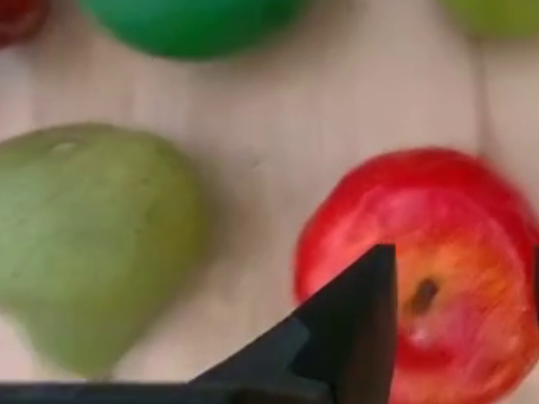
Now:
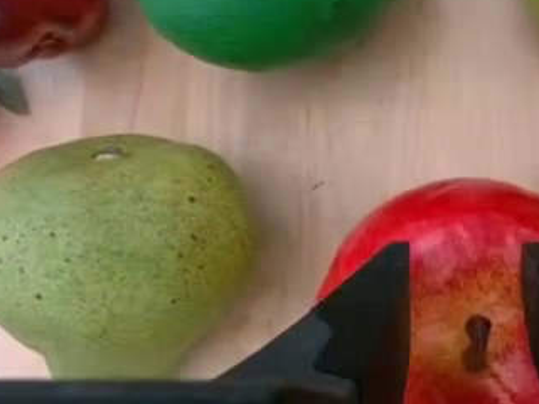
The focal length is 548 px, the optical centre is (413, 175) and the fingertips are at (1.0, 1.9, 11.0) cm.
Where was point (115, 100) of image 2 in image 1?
[63, 89]
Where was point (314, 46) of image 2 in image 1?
[249, 37]
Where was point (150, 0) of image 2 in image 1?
[96, 0]
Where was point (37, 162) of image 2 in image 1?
[0, 154]
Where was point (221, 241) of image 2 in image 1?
[174, 216]
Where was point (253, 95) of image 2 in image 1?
[194, 81]
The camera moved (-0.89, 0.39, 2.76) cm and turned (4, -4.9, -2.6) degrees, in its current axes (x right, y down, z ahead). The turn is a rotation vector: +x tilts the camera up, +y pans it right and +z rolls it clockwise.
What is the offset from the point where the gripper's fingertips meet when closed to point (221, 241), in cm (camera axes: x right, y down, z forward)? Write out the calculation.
Same point in image 1: (174, 216)
Lens distortion: small
With the camera's turn undone = (174, 216) rotated by (-4, 4.9, 2.6) degrees = (224, 243)
Parallax in x = 224 - 221 = 3 px, too small to triangulate
Estimated depth ≈ 15.6 cm
Right of the camera = (x - centre x) · depth / focal length = (221 - 413) · 15.6 / 548 = -5.5 cm
Down from the camera = (y - centre y) · depth / focal length = (241 - 175) · 15.6 / 548 = 1.9 cm
Offset = (right, down, depth) - fingertips = (-5.5, 1.9, 15.6) - (1.0, 1.9, 11.0) = (-6.5, 0.0, 4.6) cm
Would closing now pinch that exact spot? no
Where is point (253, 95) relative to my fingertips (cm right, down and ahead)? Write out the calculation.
Same point in image 1: (194, 81)
Lens distortion: small
With the camera's turn undone = (194, 81) rotated by (-4, 4.9, 2.6) degrees = (252, 114)
Parallax in y = 114 - 95 = 19 px
Pixels from centre = 114 - 175 = -61 px
Depth = (focal length · move down - pixels from centre · move ahead) / parallax = (548 · 0.39 - (-61) · 2.76) / 19 = (213.72 - (-168.36)) / 19 = 382.08 / 19 = 20.1 cm
Right of the camera = (x - centre x) · depth / focal length = (253 - 413) · 20.1 / 548 = -5.9 cm
Down from the camera = (y - centre y) · depth / focal length = (95 - 175) · 20.1 / 548 = -2.9 cm
Offset = (right, down, depth) - fingertips = (-5.9, -2.9, 20.1) - (1.0, 1.9, 11.0) = (-6.9, -4.8, 9.1) cm
Would closing now pinch that exact spot? no
